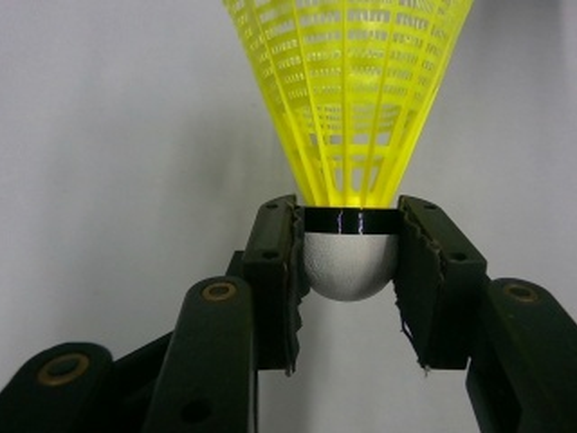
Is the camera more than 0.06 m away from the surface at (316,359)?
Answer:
yes
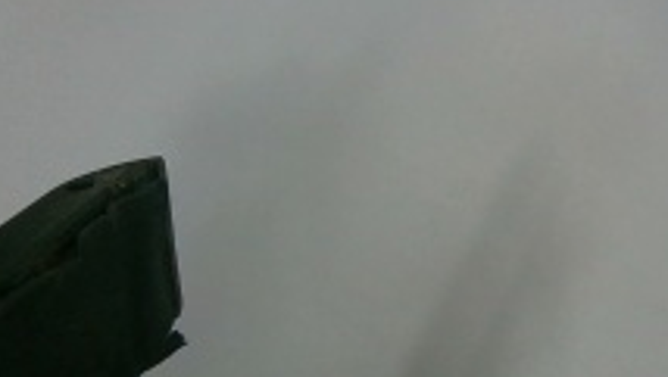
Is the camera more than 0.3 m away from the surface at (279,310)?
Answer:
no
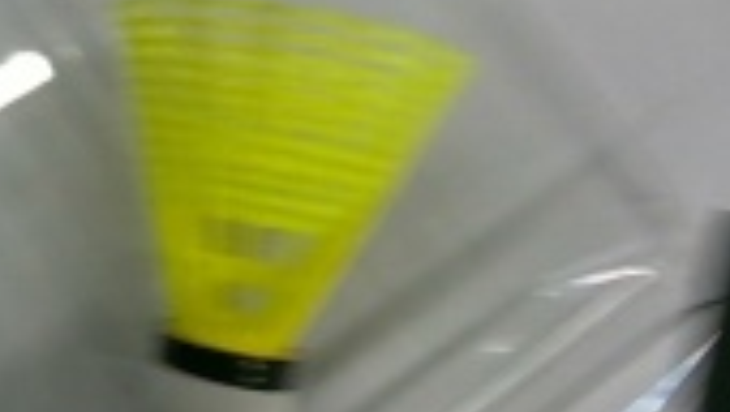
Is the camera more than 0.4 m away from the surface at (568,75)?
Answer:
no
